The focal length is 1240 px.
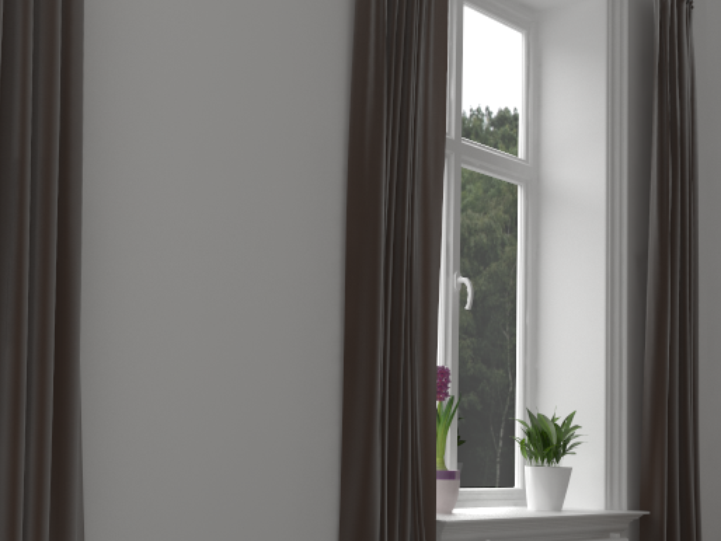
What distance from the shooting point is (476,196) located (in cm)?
468

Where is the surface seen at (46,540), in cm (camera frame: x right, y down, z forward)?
(-60, 52, 234)

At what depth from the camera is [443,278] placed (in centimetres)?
446

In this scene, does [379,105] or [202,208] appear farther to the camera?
[379,105]

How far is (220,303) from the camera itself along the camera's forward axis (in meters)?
3.05

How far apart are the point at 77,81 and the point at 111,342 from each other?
59 centimetres

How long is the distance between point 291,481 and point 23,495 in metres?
1.02

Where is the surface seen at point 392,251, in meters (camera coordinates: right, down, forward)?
(0.09, -0.05, 3.52)

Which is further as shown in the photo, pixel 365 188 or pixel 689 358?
pixel 689 358

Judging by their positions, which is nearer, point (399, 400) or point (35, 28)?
point (35, 28)

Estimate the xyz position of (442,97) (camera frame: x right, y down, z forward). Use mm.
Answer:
(235, -504, 3708)

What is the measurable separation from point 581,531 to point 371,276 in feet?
4.85

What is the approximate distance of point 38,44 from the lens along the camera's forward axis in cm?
250

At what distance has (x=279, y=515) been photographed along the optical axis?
317 cm

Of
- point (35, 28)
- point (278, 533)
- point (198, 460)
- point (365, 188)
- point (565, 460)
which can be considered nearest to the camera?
point (35, 28)

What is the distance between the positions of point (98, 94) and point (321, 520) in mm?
1280

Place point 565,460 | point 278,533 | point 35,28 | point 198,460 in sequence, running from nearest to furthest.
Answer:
point 35,28 < point 198,460 < point 278,533 < point 565,460

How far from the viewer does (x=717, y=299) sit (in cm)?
535

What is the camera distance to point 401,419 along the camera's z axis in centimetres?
351

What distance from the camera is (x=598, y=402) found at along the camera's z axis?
4.70m

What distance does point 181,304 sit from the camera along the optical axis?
294 centimetres

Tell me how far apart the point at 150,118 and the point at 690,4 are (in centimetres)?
296

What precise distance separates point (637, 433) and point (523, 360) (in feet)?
1.63
